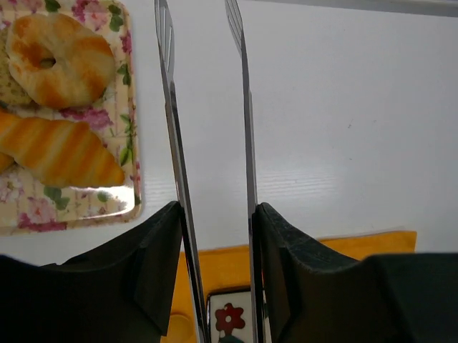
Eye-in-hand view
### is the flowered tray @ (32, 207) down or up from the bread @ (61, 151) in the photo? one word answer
down

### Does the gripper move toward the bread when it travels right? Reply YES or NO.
NO

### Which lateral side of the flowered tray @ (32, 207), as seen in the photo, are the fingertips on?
right

